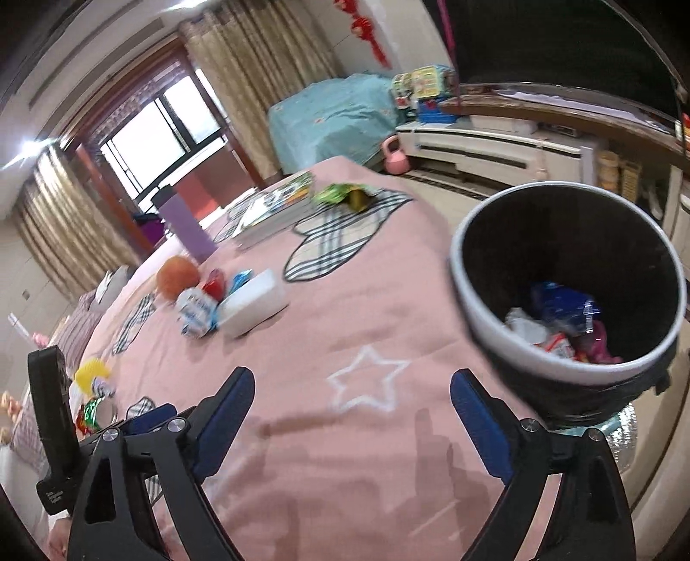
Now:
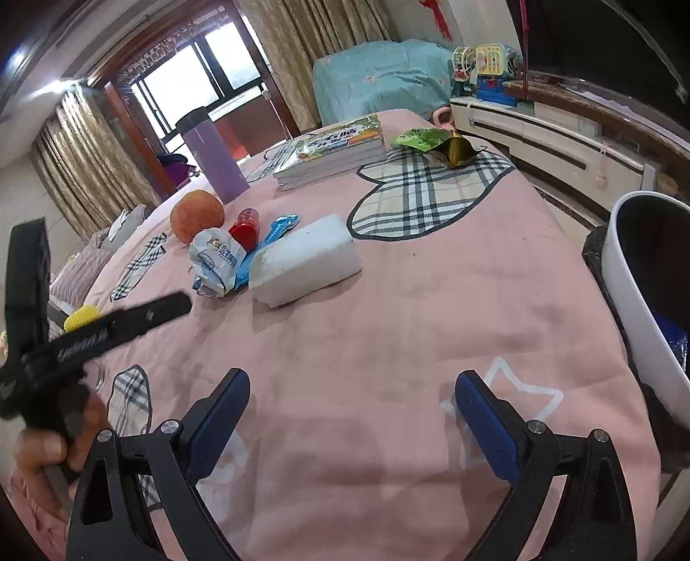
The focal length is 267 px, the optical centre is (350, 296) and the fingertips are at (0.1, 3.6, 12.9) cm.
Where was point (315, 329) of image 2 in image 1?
[258, 347]
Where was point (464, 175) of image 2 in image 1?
[366, 218]
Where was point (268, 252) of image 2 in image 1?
[229, 300]
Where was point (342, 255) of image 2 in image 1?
[271, 297]
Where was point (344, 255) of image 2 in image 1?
[272, 297]
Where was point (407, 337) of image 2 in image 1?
[309, 343]
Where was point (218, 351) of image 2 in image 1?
[205, 374]
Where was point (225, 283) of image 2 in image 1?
[204, 326]
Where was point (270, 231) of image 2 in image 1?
[233, 284]
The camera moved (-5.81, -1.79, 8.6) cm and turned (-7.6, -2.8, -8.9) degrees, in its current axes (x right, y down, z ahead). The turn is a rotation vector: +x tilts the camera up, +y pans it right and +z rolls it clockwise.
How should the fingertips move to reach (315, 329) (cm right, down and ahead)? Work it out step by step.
Same point in image 1: (258, 347)
Lens distortion: too large to triangulate
Depth by eye ≈ 17.1 cm
Right of the camera = (x - centre x) × depth / focal length = (315 - 350) × 17.1 / 267 = -2.2 cm
Down from the camera = (y - centre y) × depth / focal length = (329 - 296) × 17.1 / 267 = 2.1 cm
Offset = (right, down, depth) - fingertips = (-2.2, 2.1, 17.1) - (0.1, 3.6, 12.9) = (-2.3, -1.5, 4.2) cm
Would the fingertips close on that exact spot? no
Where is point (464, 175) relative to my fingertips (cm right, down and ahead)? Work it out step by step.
Same point in image 1: (366, 218)
Lens distortion: too large to triangulate
Depth by eye ≈ 22.3 cm
Right of the camera ≈ 11.1 cm
Down from the camera ≈ -11.7 cm
Offset = (right, down, depth) - fingertips = (11.1, -11.7, 22.3) - (0.1, 3.6, 12.9) = (11.0, -15.3, 9.4) cm
Would the fingertips close on that exact spot? no
